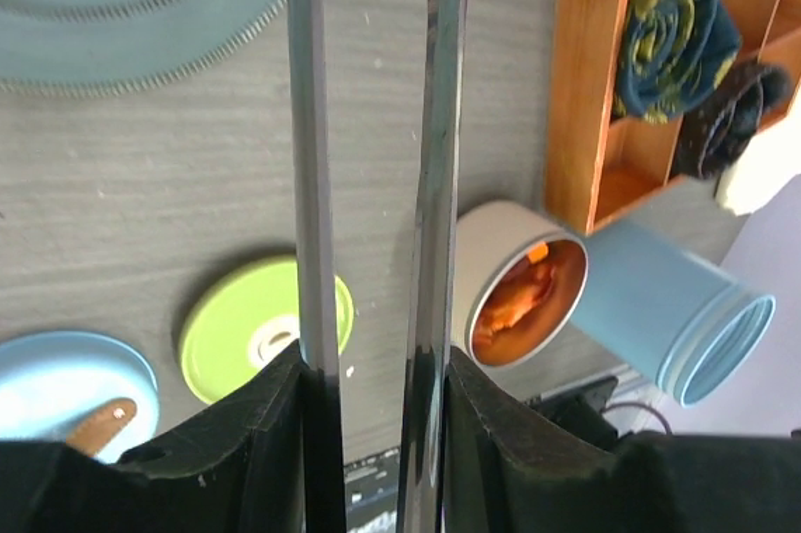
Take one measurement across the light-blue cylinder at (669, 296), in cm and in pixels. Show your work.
Physical size ≈ 9.9 cm
Opposite edges: (633, 365), (692, 254)
Size in the image = √((692 - 633)² + (365 - 254)²) = 126 px
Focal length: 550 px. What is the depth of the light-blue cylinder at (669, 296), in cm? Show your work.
Depth = focal length × physical size / size in the image = 550 × 9.9 / 126 = 43.2 cm
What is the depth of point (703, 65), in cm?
36.5
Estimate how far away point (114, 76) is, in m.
0.216
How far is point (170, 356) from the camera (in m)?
0.330
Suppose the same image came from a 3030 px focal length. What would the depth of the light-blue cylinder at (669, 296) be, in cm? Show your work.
Depth = focal length × physical size / size in the image = 3030 × 9.9 / 126 = 238.1 cm
